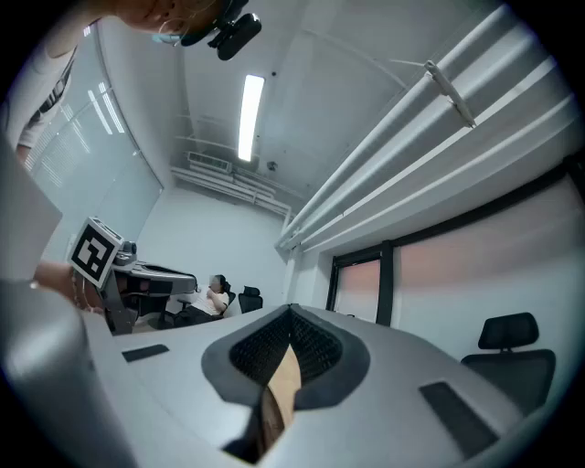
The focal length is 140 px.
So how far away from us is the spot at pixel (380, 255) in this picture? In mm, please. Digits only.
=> 1235
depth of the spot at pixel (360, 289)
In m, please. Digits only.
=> 1.416
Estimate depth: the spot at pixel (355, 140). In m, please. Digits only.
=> 1.615
